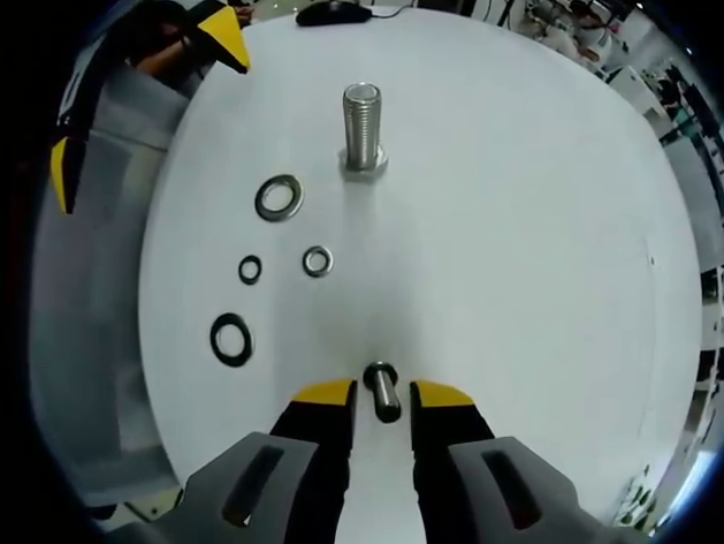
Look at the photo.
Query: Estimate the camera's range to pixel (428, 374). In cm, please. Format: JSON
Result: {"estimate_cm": 13.4}
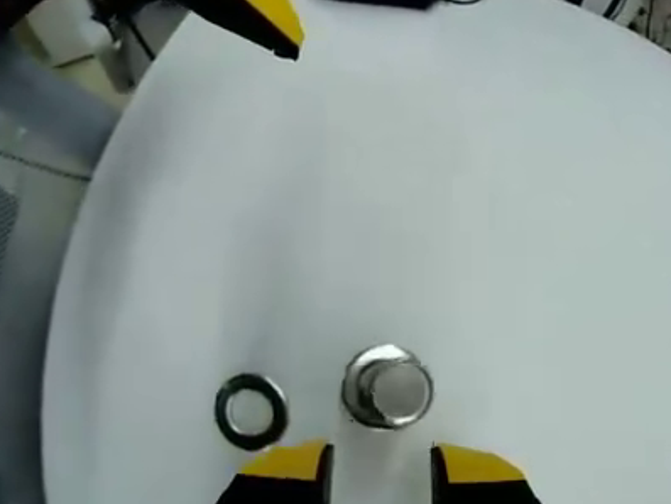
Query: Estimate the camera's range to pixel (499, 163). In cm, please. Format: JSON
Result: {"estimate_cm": 18.7}
